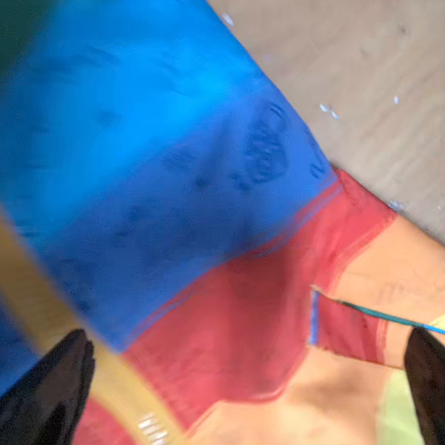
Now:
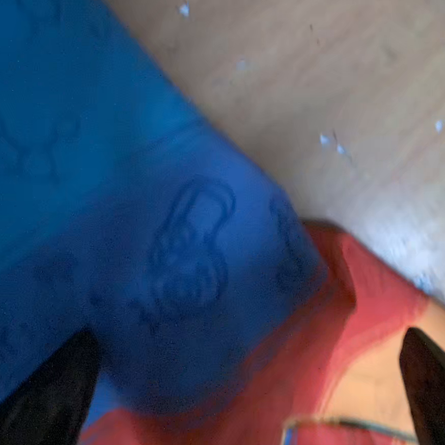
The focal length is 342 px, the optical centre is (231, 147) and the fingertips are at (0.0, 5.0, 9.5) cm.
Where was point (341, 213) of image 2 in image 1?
[339, 157]
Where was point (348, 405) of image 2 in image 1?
[347, 293]
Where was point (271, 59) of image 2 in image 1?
[287, 54]
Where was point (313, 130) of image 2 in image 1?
[315, 102]
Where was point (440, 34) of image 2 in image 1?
[393, 42]
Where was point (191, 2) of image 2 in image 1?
[233, 15]
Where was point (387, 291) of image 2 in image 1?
[371, 209]
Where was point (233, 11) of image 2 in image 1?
[261, 22]
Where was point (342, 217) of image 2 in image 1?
[340, 160]
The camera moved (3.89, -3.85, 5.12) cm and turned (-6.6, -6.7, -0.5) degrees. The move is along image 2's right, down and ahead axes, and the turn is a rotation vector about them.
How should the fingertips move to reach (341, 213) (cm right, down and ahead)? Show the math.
In image 1: (339, 157)
Lens distortion: small
Without the rotation = (339, 157) rotated by (6.6, 6.7, 0.5) degrees = (385, 118)
Shift in y = 118 − 213 = -95 px
Pixels from centre = 118 − 147 = -29 px
Depth = (focal length × move down − pixels from centre × move ahead) ÷ shift = (342 × (-3.85) − (-29) × 5.12) ÷ (-95) = (-1316.7 − (-148.48)) ÷ (-95) = -1168.22 ÷ (-95) = 12.3 cm
Right of the camera ≈ 4.0 cm
Down from the camera ≈ 2.2 cm
Offset = (right, down, depth) − fingertips = (4.0, 2.2, 12.3) − (0.0, 5.0, 9.5) = (4.0, -2.8, 2.8) cm
Is that point where the fingertips would close? no
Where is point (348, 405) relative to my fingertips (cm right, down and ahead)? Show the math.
In image 1: (347, 293)
Lens distortion: small
Without the rotation = (347, 293) rotated by (6.6, 6.7, 0.5) degrees = (386, 255)
Shift in y = 255 − 405 = -150 px
Pixels from centre = 255 − 147 = 108 px
Depth = (focal length × move down − pixels from centre × move ahead) ÷ shift = (342 × (-3.85) − 108 × 5.12) ÷ (-150) = (-1316.7 − 552.96) ÷ (-150) = -1869.66 ÷ (-150) = 12.5 cm
Right of the camera ≈ 4.2 cm
Down from the camera ≈ 8.8 cm
Offset = (right, down, depth) − fingertips = (4.2, 8.8, 12.5) − (0.0, 5.0, 9.5) = (4.2, 3.8, 3.0) cm
Is that point where the fingertips would close? no
